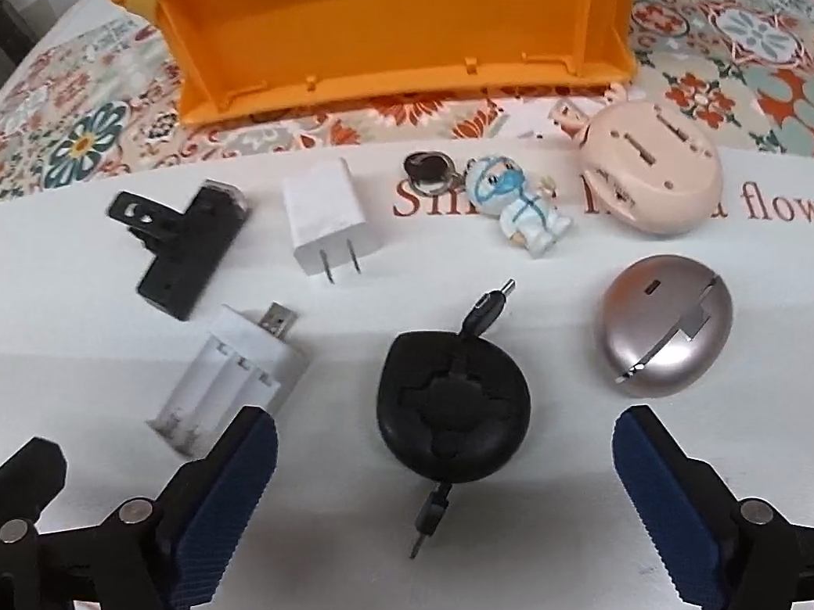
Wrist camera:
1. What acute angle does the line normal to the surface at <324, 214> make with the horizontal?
86°
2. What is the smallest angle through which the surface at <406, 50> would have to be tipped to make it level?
89°
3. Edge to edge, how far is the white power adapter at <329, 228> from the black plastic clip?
2.6 centimeters
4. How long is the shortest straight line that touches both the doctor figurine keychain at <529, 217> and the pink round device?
1.4 centimeters
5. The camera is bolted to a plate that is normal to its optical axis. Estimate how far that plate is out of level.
27°
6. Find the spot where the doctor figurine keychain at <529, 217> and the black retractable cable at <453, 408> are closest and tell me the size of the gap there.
2.8 centimeters
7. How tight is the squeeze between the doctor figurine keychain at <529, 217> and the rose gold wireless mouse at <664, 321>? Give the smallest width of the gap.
3.5 centimeters
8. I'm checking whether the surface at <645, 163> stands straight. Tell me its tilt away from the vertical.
84°
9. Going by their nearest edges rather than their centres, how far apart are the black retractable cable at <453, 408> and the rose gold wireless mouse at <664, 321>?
3.1 centimeters
